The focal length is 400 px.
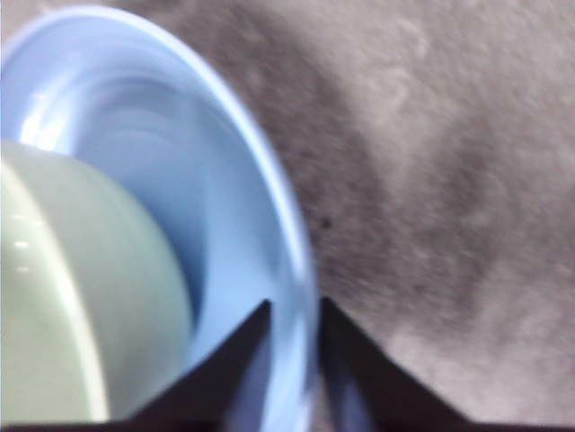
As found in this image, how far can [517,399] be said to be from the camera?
10.9 centimetres

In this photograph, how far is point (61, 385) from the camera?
13.6 cm

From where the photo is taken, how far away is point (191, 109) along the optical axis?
135 millimetres

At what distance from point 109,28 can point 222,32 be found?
37 millimetres

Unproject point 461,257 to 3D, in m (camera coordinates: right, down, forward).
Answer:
(0.046, 0.012, 0.112)

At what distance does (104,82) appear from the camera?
15.2cm

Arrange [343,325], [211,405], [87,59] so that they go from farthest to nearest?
[87,59]
[343,325]
[211,405]

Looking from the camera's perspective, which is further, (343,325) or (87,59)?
(87,59)

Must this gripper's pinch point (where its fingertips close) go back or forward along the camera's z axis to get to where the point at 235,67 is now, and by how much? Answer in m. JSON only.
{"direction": "forward", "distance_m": 0.018}

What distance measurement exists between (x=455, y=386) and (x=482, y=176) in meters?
0.06

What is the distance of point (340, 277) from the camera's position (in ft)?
0.43

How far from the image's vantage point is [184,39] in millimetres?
151

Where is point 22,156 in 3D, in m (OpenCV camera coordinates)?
(-0.074, -0.016, 0.110)

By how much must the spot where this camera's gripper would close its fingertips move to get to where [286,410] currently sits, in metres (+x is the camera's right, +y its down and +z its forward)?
(-0.004, 0.030, 0.001)

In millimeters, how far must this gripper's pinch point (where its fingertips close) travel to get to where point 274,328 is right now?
10

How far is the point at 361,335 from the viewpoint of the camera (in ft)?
0.32

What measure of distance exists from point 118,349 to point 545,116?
4.66 inches

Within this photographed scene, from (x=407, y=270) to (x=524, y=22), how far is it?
0.229 feet

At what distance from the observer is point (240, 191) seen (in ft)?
0.43

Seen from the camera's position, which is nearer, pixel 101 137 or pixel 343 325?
pixel 343 325

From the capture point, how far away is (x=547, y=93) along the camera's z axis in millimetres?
97

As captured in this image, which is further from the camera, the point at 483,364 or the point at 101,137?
the point at 101,137

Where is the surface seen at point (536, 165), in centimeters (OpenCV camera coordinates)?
(5.9, -1.2, 10.0)

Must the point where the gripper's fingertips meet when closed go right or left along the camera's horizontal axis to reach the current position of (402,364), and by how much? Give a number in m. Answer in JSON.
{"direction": "right", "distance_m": 0.032}

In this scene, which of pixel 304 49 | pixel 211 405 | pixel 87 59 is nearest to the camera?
pixel 211 405

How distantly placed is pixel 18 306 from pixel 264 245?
9.3 cm

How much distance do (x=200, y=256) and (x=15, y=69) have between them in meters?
0.10
